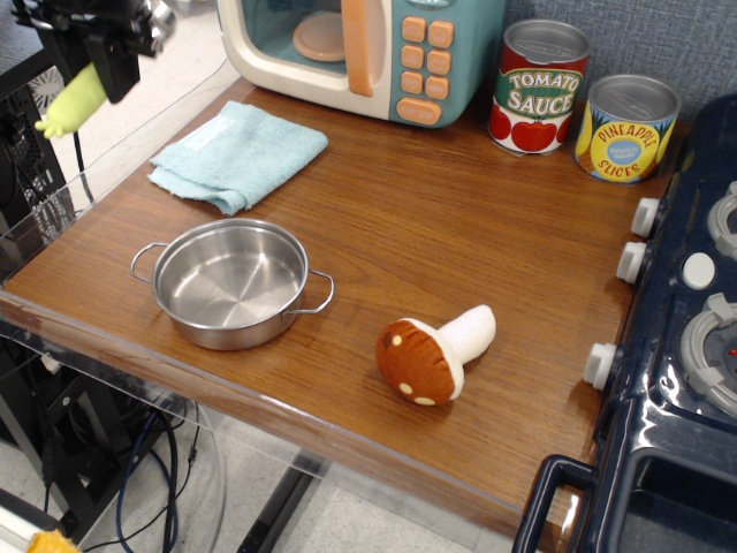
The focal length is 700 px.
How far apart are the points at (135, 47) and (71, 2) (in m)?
0.040
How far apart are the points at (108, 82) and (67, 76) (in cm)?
3.4
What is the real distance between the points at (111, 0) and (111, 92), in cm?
6.0
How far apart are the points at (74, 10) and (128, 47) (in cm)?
3.4
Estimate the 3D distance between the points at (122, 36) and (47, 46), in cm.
5.4
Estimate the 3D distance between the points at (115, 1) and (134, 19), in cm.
2.0
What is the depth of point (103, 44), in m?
0.405
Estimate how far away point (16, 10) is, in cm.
42.7
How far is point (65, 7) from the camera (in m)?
0.397
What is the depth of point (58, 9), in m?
0.397
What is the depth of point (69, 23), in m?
0.418
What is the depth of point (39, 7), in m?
0.416
